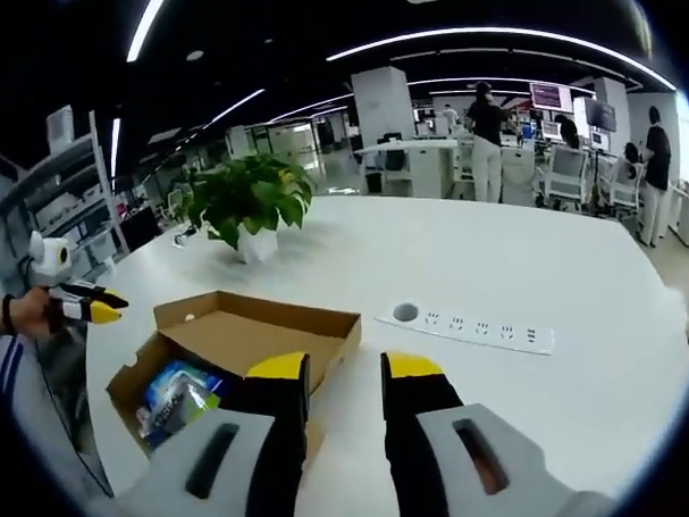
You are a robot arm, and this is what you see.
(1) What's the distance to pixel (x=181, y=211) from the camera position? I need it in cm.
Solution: 53.7 centimeters
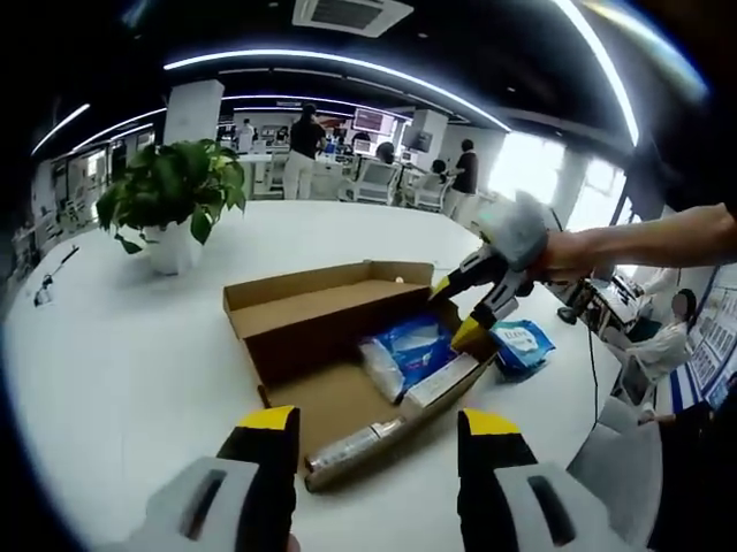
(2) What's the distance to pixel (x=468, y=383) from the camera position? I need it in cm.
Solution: 29.9 centimeters
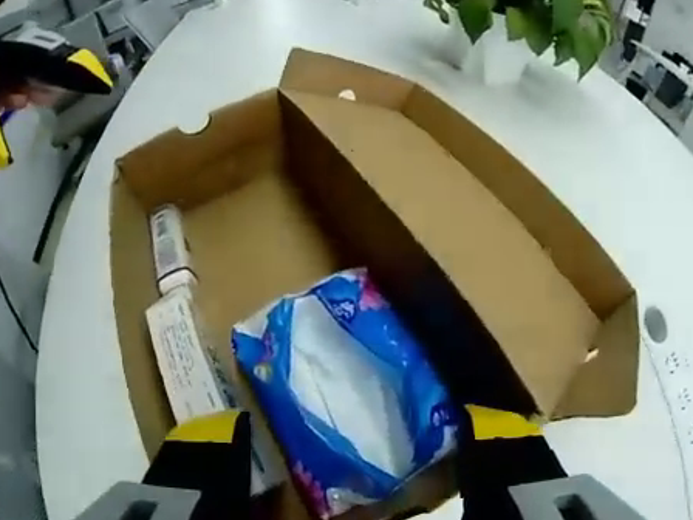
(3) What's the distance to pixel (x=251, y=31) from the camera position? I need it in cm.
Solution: 62.9 centimeters
